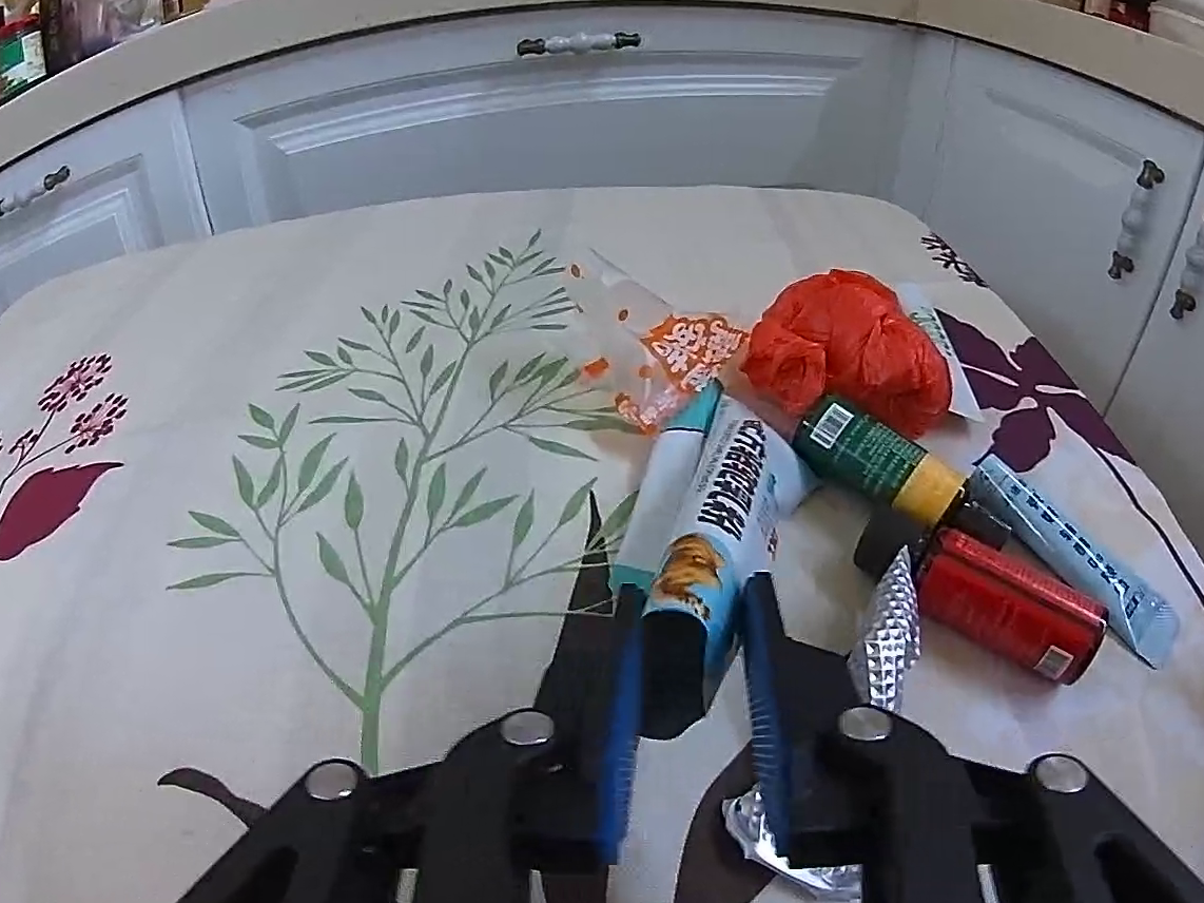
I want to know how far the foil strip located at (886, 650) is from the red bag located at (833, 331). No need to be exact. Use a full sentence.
The red bag located at (833, 331) lies at a distance from the foil strip located at (886, 650) of about 107 mm.

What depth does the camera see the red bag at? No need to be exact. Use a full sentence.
The red bag appears at a camera distance of 200 mm.

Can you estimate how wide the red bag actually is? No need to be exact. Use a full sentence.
The real-world width of the red bag is close to 66 mm.

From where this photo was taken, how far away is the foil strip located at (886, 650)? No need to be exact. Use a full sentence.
Along the camera's viewing axis, the foil strip located at (886, 650) is 127 mm out.

